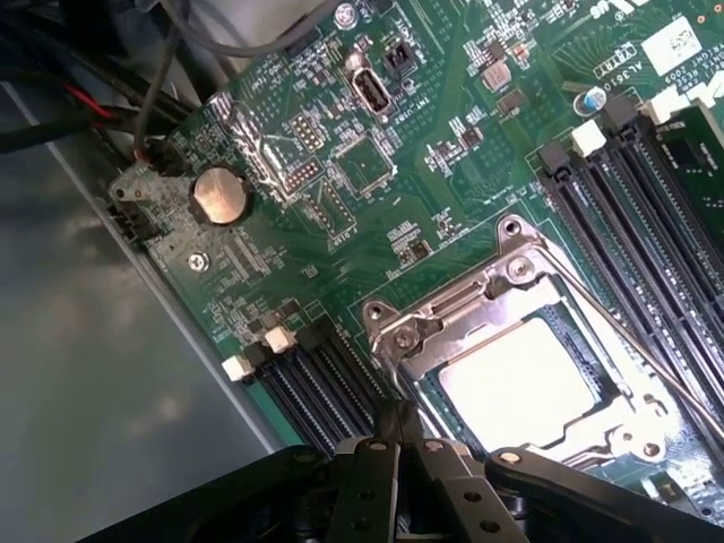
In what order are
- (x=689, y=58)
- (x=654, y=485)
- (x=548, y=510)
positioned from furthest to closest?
(x=654, y=485)
(x=689, y=58)
(x=548, y=510)

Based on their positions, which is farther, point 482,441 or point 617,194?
point 482,441

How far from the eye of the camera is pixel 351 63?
136mm

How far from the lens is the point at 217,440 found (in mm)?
155

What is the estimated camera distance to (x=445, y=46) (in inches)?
5.59

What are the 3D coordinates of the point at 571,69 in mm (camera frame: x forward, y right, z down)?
(137, 66, -65)

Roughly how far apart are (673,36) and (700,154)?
0.139 feet

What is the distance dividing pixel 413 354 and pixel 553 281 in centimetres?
5.3

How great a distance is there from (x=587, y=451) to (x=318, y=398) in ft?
0.324

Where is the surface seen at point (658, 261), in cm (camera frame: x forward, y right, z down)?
(14.2, 9.6, -0.5)

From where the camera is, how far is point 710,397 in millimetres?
150

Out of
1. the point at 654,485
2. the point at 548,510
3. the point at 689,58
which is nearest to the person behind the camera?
the point at 548,510

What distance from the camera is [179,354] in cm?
16.3

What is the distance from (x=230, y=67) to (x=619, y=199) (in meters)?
0.146

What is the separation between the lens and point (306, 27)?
0.127m

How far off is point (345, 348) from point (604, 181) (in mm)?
104

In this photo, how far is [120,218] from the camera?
16.4 centimetres

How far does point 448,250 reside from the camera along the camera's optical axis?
0.510 ft

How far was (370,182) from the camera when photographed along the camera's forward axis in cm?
15.5

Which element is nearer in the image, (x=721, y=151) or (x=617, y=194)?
(x=721, y=151)

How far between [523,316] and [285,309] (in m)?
0.085

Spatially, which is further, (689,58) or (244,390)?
(244,390)

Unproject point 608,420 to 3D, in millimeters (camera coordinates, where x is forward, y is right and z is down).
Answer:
(152, 85, 49)
